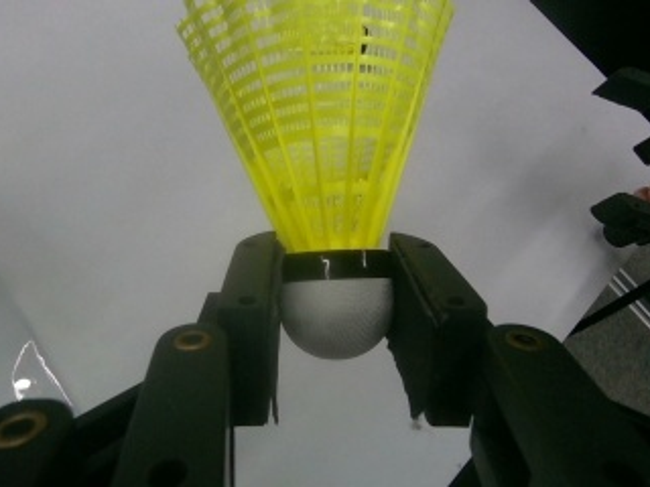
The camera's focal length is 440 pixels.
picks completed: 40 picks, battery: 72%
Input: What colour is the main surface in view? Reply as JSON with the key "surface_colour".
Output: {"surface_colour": "white"}
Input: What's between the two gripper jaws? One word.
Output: Shuttlecock
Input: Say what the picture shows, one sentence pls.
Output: A black two-jaw gripper holds a yellow shuttlecock by its base above a pale surface.
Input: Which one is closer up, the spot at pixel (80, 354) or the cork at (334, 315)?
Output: cork at (334, 315)
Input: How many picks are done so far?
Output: 40 picks
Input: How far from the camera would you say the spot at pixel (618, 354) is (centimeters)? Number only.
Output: 122.1
